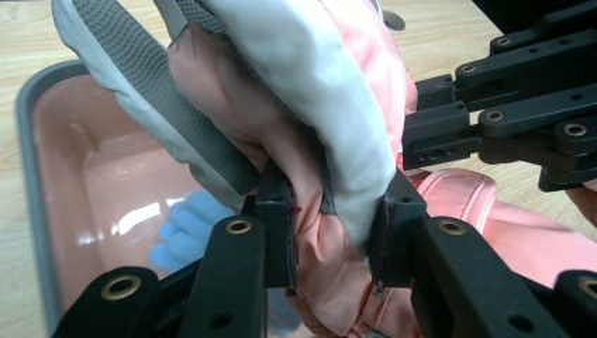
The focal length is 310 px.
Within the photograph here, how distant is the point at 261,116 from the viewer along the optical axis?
3.11 inches

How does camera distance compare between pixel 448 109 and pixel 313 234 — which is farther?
pixel 448 109

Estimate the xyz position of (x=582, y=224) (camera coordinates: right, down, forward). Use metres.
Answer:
(0.369, 0.072, 0.395)

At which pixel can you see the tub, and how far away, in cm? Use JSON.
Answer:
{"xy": [76, 175], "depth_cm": 24.2}

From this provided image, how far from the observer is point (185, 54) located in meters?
0.079

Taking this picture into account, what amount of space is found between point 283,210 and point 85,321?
43 mm

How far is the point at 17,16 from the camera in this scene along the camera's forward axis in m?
0.313

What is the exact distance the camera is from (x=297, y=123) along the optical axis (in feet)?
0.263

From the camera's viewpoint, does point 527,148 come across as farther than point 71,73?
No

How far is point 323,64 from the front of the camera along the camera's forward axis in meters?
0.061

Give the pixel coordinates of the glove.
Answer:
(310, 127)

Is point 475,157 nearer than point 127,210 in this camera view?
No

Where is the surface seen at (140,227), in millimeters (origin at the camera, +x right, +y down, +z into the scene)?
(-129, 47, 248)

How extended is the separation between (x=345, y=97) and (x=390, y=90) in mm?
23

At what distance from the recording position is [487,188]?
3.65 inches

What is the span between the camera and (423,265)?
0.237ft

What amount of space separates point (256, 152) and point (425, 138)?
0.226 feet

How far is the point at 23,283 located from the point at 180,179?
12.8 centimetres

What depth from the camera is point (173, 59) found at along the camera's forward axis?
0.080 m
